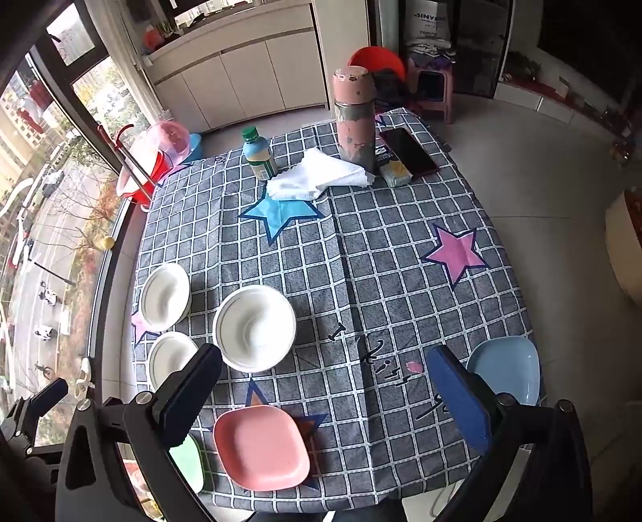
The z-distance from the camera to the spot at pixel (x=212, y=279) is 44 cm.
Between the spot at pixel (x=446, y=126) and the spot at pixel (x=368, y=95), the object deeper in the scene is the spot at pixel (x=446, y=126).
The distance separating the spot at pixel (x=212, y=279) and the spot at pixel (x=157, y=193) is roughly 38 cm.
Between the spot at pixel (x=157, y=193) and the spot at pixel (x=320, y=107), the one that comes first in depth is the spot at pixel (x=157, y=193).
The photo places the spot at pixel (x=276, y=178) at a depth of 50 cm.
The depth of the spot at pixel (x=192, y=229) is 49 cm.
